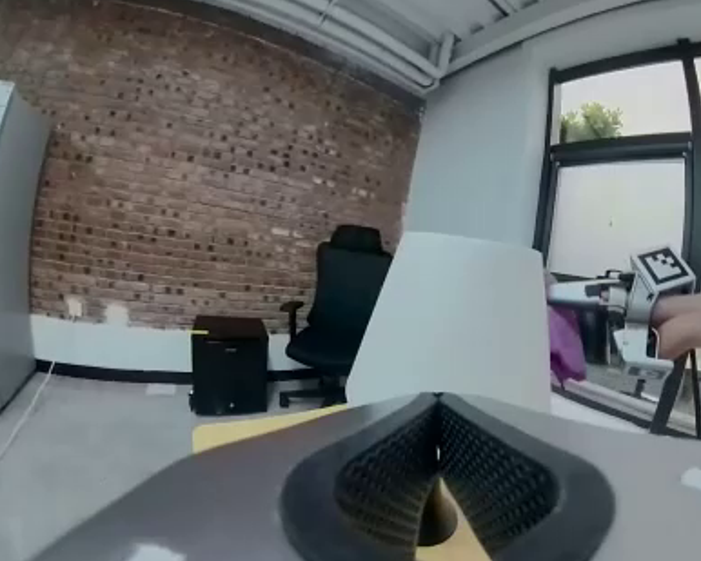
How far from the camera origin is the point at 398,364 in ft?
0.69

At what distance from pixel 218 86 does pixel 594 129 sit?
2.46 metres

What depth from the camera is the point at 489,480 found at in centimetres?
7.2

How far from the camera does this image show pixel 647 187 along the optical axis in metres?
0.83

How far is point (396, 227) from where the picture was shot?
231.5cm

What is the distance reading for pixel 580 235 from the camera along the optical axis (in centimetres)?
120.2

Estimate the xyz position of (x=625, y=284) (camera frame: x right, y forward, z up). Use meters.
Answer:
(0.319, 0.219, -0.011)

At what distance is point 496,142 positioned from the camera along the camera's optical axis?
149.2 centimetres

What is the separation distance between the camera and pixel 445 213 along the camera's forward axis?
1.89 meters

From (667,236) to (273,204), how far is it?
7.799ft

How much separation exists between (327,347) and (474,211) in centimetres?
126.4

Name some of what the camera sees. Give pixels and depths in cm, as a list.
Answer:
- brick wall (182, 196): 165.2 cm

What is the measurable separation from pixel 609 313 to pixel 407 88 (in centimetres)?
254.4

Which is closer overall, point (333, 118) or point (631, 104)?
point (631, 104)

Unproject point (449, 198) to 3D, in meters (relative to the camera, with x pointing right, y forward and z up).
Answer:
(0.711, 1.870, 0.609)

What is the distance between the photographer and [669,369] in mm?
159

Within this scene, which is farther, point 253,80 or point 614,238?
point 253,80

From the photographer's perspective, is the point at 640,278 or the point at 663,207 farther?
the point at 663,207
